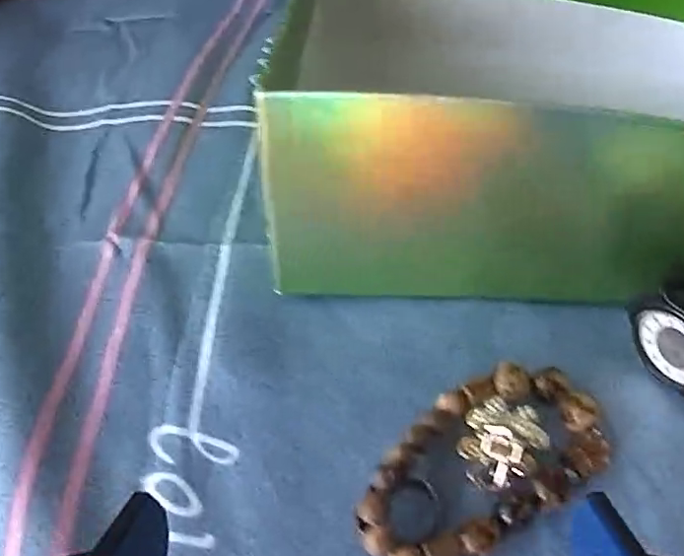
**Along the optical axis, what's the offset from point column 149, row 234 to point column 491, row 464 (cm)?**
-7.3

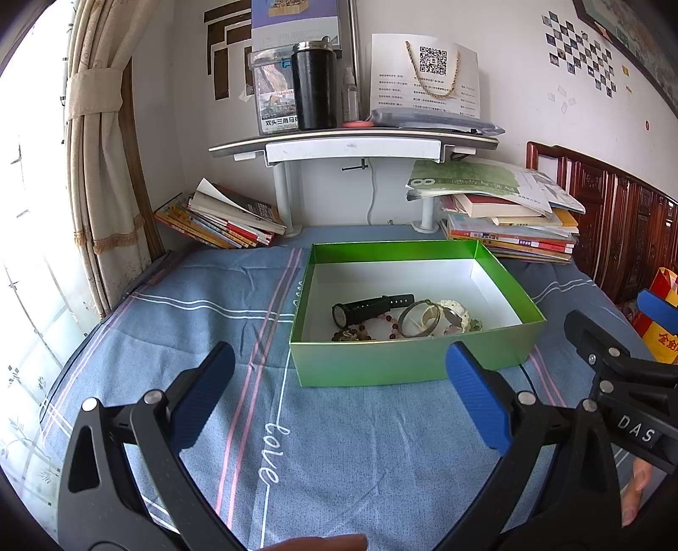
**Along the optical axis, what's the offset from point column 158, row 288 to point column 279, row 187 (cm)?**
12.4

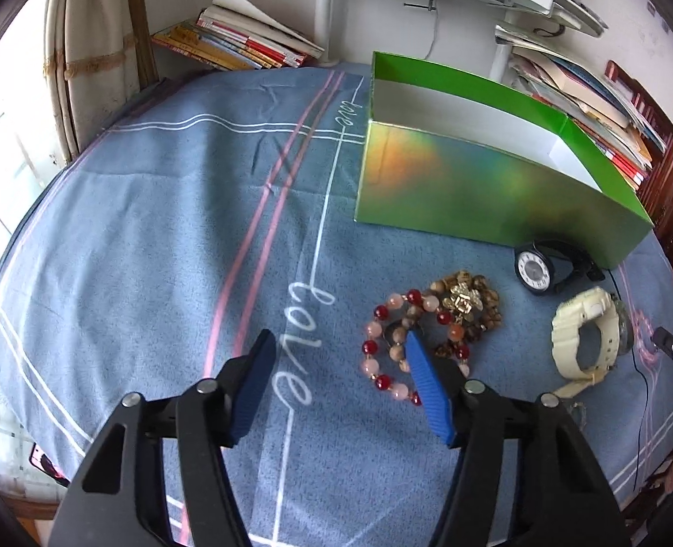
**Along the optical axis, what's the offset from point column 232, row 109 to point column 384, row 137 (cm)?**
-15.2

